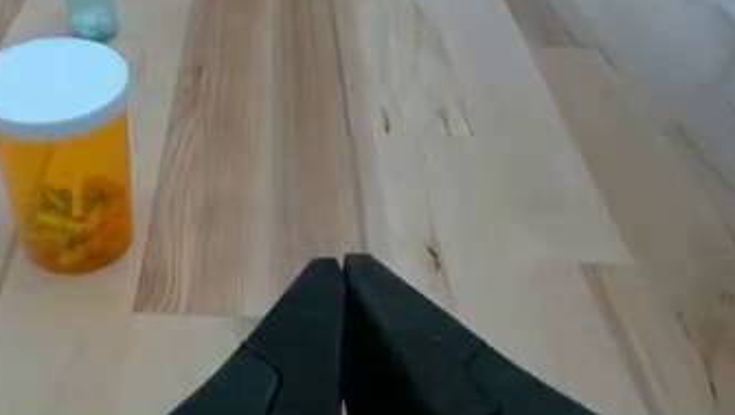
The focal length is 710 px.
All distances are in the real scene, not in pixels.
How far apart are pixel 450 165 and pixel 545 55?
11.0 centimetres

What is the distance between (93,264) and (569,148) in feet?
0.67

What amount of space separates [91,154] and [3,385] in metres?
0.07

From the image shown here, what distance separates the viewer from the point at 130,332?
0.712ft

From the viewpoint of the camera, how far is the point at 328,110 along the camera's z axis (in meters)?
0.32

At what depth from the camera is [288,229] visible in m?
0.26

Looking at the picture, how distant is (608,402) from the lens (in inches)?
8.93

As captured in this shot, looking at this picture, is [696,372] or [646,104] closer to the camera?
[696,372]

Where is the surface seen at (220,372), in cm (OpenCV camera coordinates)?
(-1.5, 1.6, 7.0)

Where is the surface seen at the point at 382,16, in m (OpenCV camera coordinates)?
(0.007, -0.103, 0.382)

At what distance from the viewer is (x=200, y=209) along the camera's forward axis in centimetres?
26.0

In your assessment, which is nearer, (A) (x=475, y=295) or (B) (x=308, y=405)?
(B) (x=308, y=405)

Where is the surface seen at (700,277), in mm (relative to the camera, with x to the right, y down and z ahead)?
(118, 25, 272)

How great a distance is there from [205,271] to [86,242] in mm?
41

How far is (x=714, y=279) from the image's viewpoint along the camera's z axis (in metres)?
0.27

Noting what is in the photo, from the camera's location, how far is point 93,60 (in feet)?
0.67

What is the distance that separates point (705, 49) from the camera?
39.8 centimetres

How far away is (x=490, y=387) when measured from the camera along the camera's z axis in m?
0.07

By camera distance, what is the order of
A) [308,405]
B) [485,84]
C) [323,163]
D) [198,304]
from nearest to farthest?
[308,405], [198,304], [323,163], [485,84]

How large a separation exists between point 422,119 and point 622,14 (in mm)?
170

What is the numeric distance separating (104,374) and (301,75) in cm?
17.5

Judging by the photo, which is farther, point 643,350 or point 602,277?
point 602,277

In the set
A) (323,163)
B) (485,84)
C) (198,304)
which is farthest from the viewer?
(485,84)
